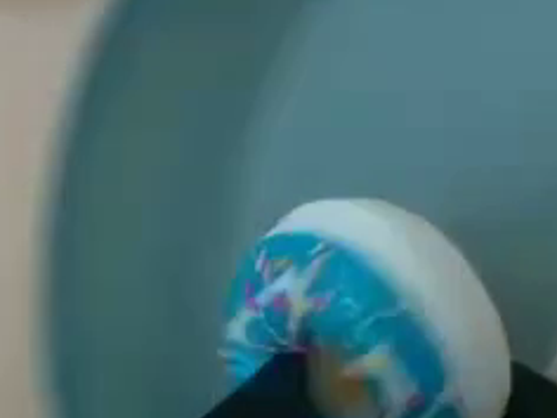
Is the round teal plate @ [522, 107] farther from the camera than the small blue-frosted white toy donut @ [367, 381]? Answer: Yes.
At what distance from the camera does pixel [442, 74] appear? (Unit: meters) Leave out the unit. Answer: 0.128
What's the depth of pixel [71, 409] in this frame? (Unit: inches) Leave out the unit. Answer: 5.5
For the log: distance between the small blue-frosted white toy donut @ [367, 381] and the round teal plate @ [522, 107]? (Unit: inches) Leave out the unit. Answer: 2.4
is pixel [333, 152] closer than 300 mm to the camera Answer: Yes.
